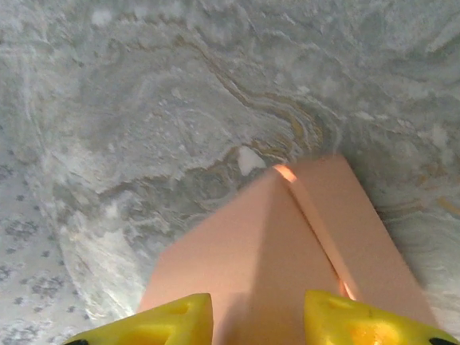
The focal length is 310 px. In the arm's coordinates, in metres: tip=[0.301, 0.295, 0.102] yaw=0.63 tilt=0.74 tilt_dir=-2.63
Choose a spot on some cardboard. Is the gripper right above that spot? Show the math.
Cardboard: pixel (281, 242)
Going straight down, the gripper lands at: (258, 306)
Gap right in the picture ≈ -0.004 m
Gap up in the picture ≈ 0.014 m
Picture right, in the arm's axes = (cos(yaw), sin(yaw)) = (cos(0.63), sin(0.63)) = (0.808, 0.589)
Picture up, in the arm's axes = (-sin(yaw), cos(yaw)) = (-0.589, 0.808)
Move = gap right × picture right + gap up × picture up = -0.004 × (0.808, 0.589) + 0.014 × (-0.589, 0.808) = (-0.011, 0.009) m
Target = tip + move = (0.301, 0.295) + (-0.011, 0.009) = (0.290, 0.304) m
Distance to move = √((-0.011)² + 0.009²) = 0.014 m
Lined up (within 0.02 m)? 0.014 < 0.02, so yes
